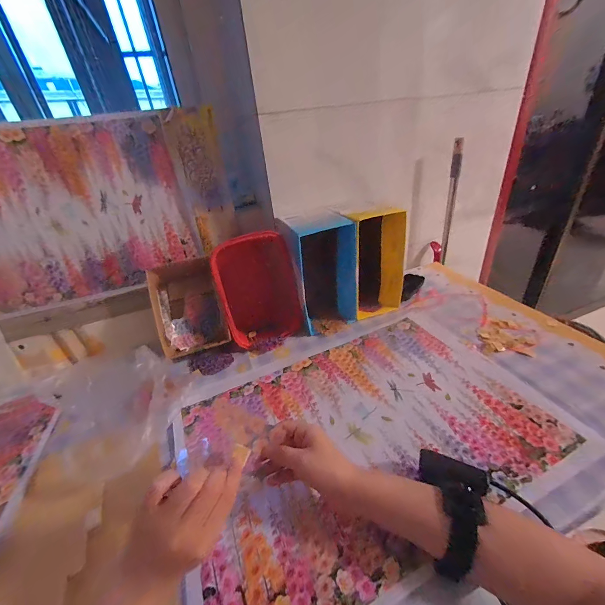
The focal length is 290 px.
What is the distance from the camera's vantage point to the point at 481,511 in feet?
0.880

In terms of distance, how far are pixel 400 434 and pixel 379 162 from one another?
2.003 feet

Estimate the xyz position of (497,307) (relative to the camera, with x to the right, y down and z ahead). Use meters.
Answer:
(0.427, 0.011, 0.634)

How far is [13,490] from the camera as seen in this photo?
14.77 inches

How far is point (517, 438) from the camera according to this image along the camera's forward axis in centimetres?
38.2

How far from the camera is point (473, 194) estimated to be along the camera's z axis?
1.026m

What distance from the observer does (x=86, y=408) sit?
46.4cm

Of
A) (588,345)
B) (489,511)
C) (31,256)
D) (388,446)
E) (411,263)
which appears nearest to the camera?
(489,511)

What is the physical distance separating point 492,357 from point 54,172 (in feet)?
2.925

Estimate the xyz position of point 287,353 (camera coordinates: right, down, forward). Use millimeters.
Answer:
(-30, 102, 578)

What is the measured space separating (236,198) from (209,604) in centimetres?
67.2

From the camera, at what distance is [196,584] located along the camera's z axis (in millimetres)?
290

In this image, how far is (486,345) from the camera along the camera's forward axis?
0.533 m

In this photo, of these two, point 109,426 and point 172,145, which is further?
point 172,145

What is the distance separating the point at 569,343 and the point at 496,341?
120 mm

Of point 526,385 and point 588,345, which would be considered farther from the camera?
point 588,345

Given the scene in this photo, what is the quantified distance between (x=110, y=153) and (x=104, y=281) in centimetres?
26.4

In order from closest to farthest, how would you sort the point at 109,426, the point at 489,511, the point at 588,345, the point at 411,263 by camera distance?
the point at 489,511 < the point at 109,426 < the point at 588,345 < the point at 411,263

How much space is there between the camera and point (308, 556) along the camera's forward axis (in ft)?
0.988

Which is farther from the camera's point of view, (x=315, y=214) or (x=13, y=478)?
(x=315, y=214)

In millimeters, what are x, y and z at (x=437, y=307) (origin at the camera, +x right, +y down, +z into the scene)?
(308, 11, 657)

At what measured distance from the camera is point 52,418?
0.476m

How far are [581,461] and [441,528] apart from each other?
0.726ft
